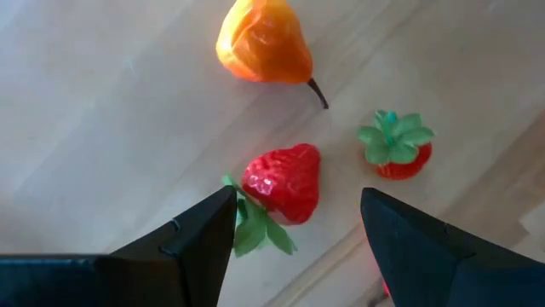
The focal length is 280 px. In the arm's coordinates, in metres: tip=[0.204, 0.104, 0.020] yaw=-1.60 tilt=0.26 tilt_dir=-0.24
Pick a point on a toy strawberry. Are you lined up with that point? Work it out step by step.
Toy strawberry: pixel (282, 182)
Going straight down, the gripper lands at: (299, 203)
Offset right in the picture ≈ -0.007 m
Offset up in the picture ≈ 0.010 m
Picture right, in the arm's axes = (cos(yaw), sin(yaw)) = (cos(-1.60), sin(-1.60)) = (-0.029, -1.000)
Picture up, in the arm's axes = (-sin(yaw), cos(yaw)) = (1.000, -0.029)
Move = offset right · picture right + offset up · picture up = -0.007 · (-0.029, -1.000) + 0.010 · (1.000, -0.029) = (0.010, 0.007) m
Target = tip + move = (0.204, 0.104) + (0.010, 0.007) = (0.214, 0.111) m
Distance to move = √(0.010² + 0.007²) = 0.012 m
Lined up (within 0.02 m)? 0.012 < 0.02, so yes
